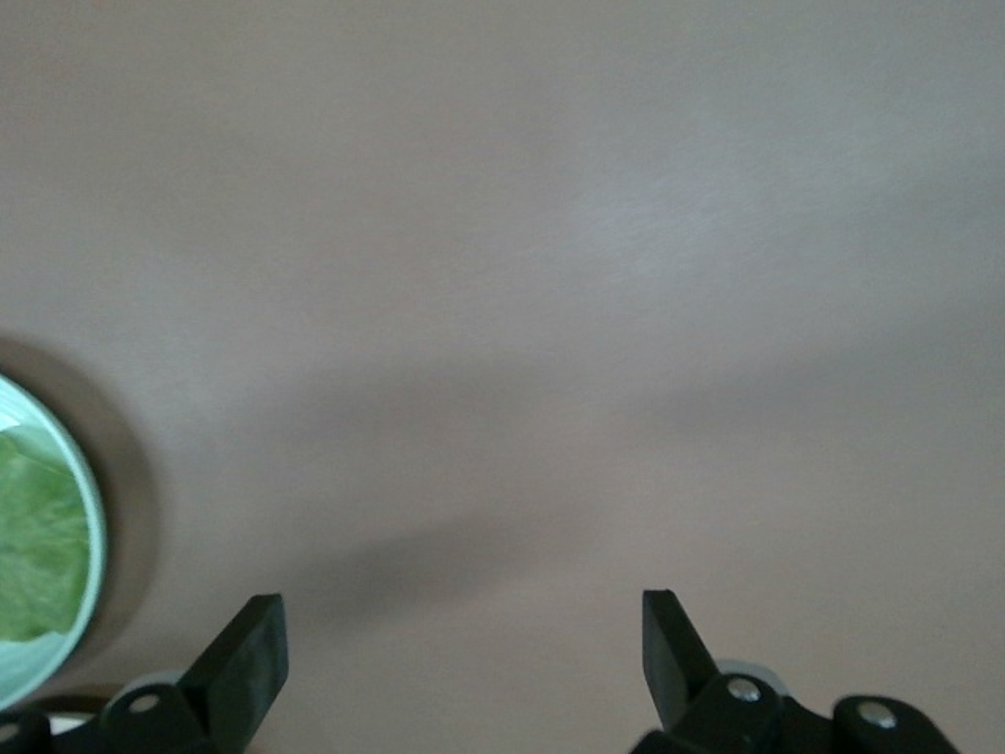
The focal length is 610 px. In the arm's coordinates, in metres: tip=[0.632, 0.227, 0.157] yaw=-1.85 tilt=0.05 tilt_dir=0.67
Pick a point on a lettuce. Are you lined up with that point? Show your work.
Lettuce: at (32, 542)
Going straight down, the gripper lands at: (494, 465)
Offset right in the image ≈ -0.236 m
Offset up in the image ≈ -0.033 m
Image right, in the arm's axes = (cos(yaw), sin(yaw)) = (cos(-1.85), sin(-1.85)) = (-0.276, -0.961)
Image up, in the arm's axes = (-sin(yaw), cos(yaw)) = (0.961, -0.276)
Move = offset right × image right + offset up × image up = -0.236 × (-0.276, -0.961) + (-0.033) × (0.961, -0.276) = (0.033, 0.236) m
Goal = tip + move = (0.632, 0.227) + (0.033, 0.236) = (0.665, 0.463) m
Distance to move = √(0.033² + 0.236²) = 0.238 m
Lined up (within 0.02 m)? 0.238 ≥ 0.02, so no
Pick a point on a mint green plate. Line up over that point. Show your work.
Mint green plate: at (90, 519)
Going straight down, the gripper lands at: (494, 465)
Offset right in the image ≈ -0.207 m
Offset up in the image ≈ -0.022 m
Image right, in the arm's axes = (cos(yaw), sin(yaw)) = (cos(-1.85), sin(-1.85)) = (-0.276, -0.961)
Image up, in the arm's axes = (-sin(yaw), cos(yaw)) = (0.961, -0.276)
Move = offset right × image right + offset up × image up = -0.207 × (-0.276, -0.961) + (-0.022) × (0.961, -0.276) = (0.036, 0.205) m
Goal = tip + move = (0.632, 0.227) + (0.036, 0.205) = (0.668, 0.432) m
Distance to move = √(0.036² + 0.205²) = 0.208 m
Already lined up (within 0.02 m)? 0.208 ≥ 0.02, so no
